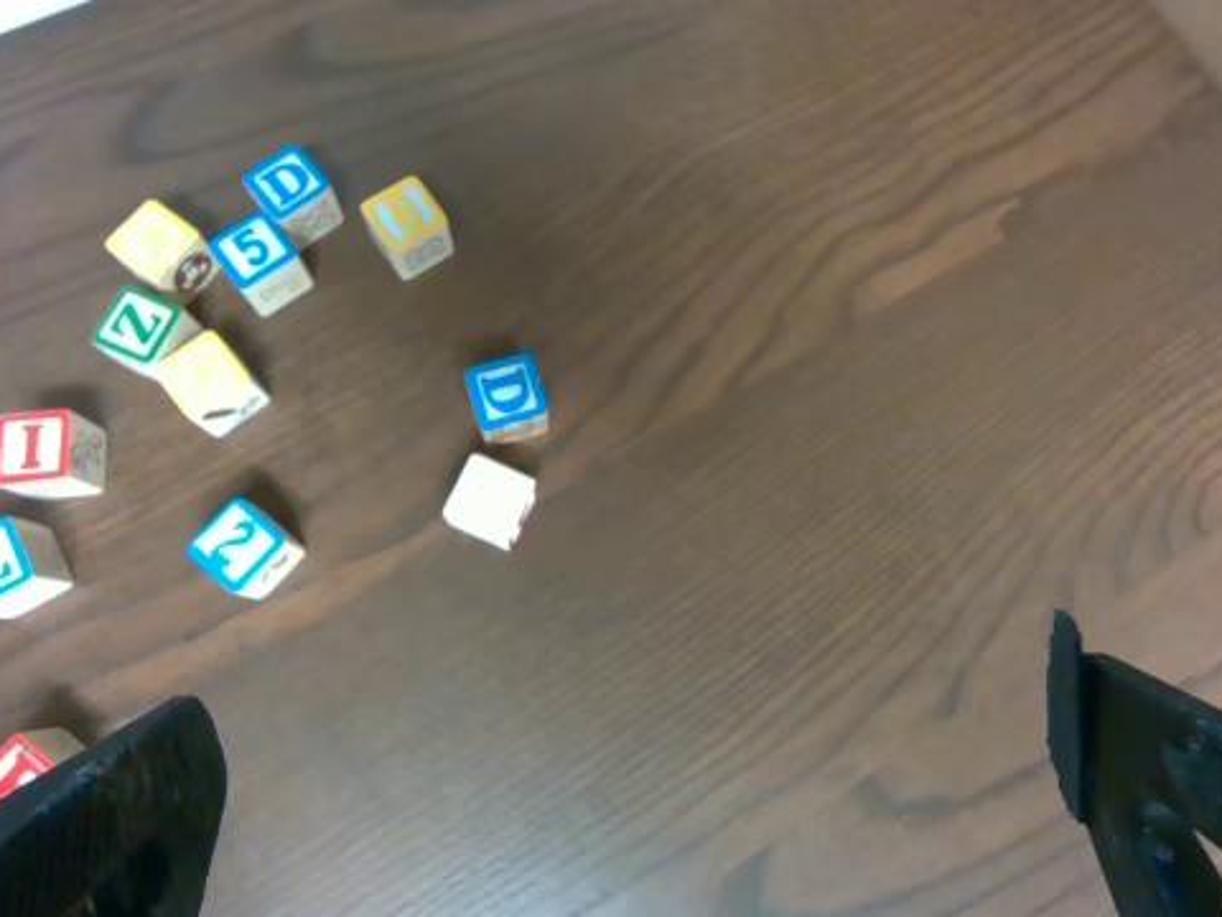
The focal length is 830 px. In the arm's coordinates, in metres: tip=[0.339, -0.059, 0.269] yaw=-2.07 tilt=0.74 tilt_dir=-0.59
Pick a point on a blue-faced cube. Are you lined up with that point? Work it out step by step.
Blue-faced cube: pixel (245, 551)
Spot straight below the gripper: (569, 729)
Error right in the picture: about -0.138 m
Error up in the picture: about 0.068 m
Picture right, in the arm's axes = (cos(yaw), sin(yaw)) = (cos(-2.07), sin(-2.07)) = (-0.479, -0.878)
Picture up, in the arm's axes = (-sin(yaw), cos(yaw)) = (0.878, -0.479)
Move = error right * picture right + error up * picture up = -0.138 * (-0.479, -0.878) + 0.068 * (0.878, -0.479) = (0.126, 0.089) m
New position = tip + move = (0.339, -0.059) + (0.126, 0.089) = (0.465, 0.030) m
Distance to move = sqrt(0.126^2 + 0.089^2) = 0.154 m
Lined up (within 0.02 m)? 0.154 >= 0.02, so no
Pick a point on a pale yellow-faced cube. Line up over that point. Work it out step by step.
Pale yellow-faced cube: pixel (408, 227)
Spot straight below the gripper: (569, 729)
Error right in the picture: about -0.084 m
Error up in the picture: about 0.224 m
Picture right, in the arm's axes = (cos(yaw), sin(yaw)) = (cos(-2.07), sin(-2.07)) = (-0.479, -0.878)
Picture up, in the arm's axes = (-sin(yaw), cos(yaw)) = (0.878, -0.479)
Move = error right * picture right + error up * picture up = -0.084 * (-0.479, -0.878) + 0.224 * (0.878, -0.479) = (0.237, -0.034) m
New position = tip + move = (0.339, -0.059) + (0.237, -0.034) = (0.576, -0.093) m
Distance to move = sqrt(0.237^2 + (-0.034)^2) = 0.239 m
Lined up before moving (within 0.02 m)? 0.239 >= 0.02, so no
